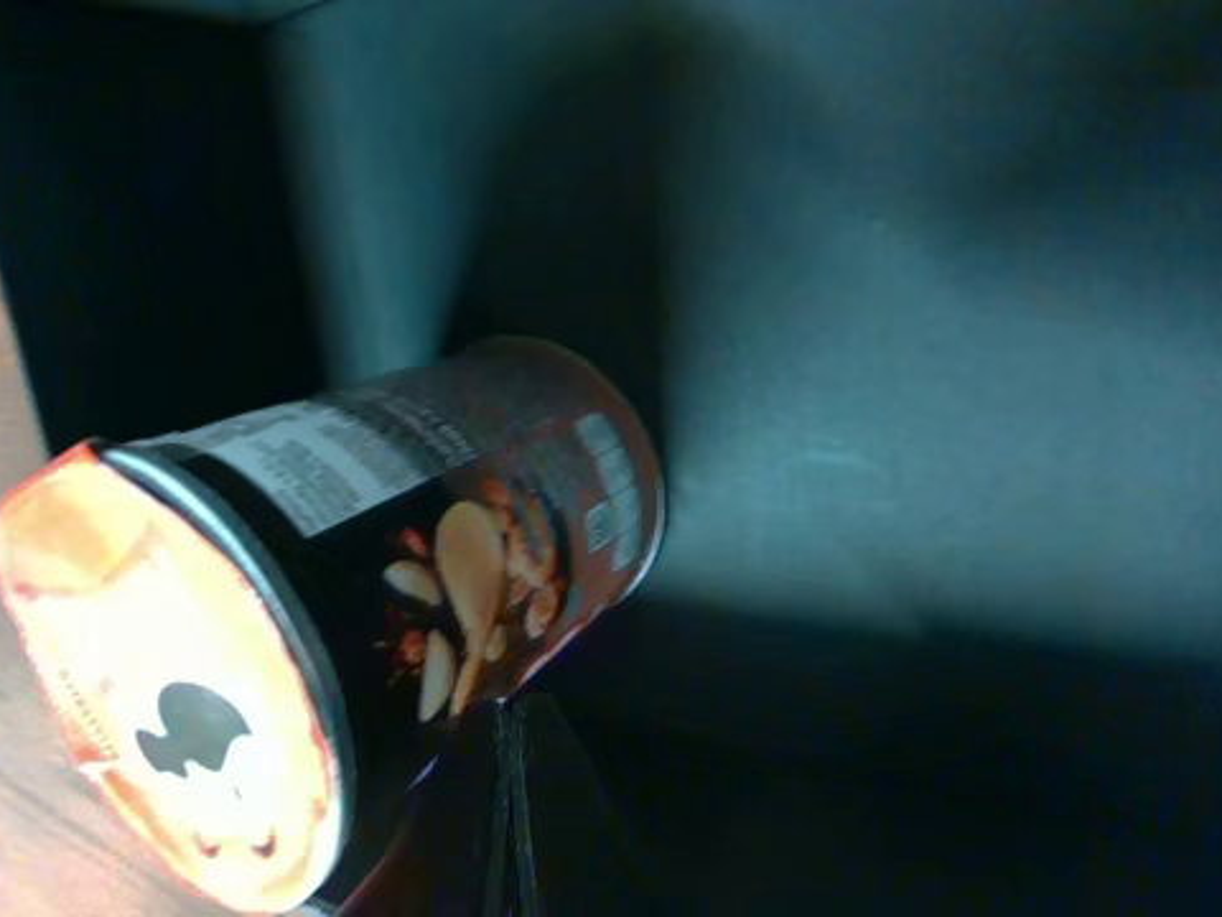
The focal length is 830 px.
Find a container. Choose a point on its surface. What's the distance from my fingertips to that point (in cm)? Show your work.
Where the fingertips would meet: pixel (497, 758), depth ≈ 9.5 cm
Container: pixel (299, 574), depth ≈ 10.6 cm
Ahead = object depth - fingertip depth = 10.6 - 9.5 = 1.1 cm
Right of the fingertips ≈ -2.5 cm
Down from the fingertips ≈ -1.9 cm
Total distance = √(ahead² + right² + down²) = √(1.1² + (-2.5)² + (-1.9)²) = 3.3 cm
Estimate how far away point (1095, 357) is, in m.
0.127
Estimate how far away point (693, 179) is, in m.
0.154
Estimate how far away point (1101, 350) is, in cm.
12.6
